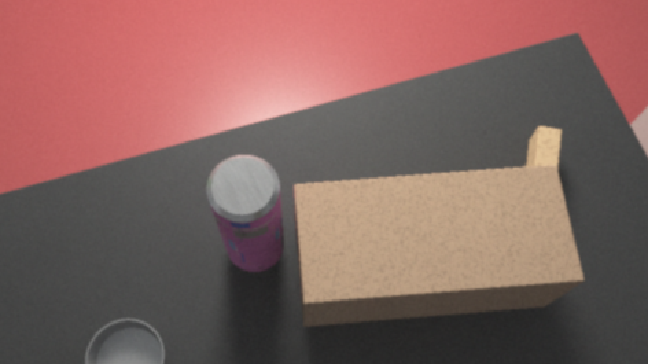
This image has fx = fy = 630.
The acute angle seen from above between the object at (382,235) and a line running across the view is 6°.
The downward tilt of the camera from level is 66°.
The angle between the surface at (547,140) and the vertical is 90°.
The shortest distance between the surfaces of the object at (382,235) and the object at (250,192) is 1 centimeter.
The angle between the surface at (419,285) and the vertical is 90°.
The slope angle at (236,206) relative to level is 2°.
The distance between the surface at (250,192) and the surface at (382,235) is 11 centimeters.
